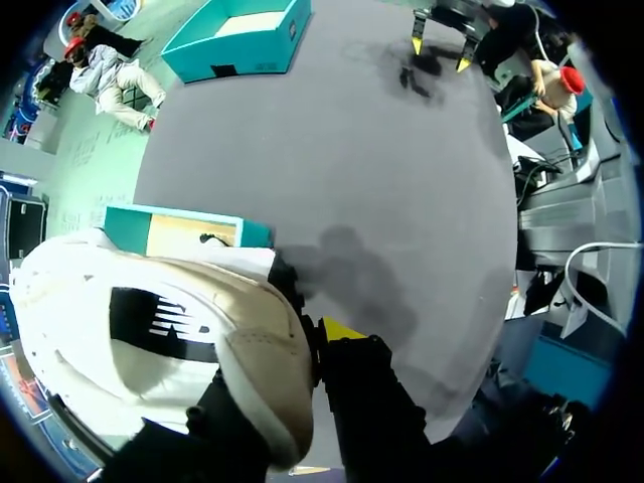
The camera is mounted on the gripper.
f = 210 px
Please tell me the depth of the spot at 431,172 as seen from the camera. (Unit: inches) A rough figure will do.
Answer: I'd estimate 15 inches.
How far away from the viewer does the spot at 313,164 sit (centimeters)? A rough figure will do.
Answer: I'd estimate 38 centimeters.
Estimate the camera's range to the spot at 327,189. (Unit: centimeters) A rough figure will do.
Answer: That's 38 centimeters.
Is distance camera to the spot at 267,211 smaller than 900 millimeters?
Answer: Yes
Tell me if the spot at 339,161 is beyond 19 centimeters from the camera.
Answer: Yes
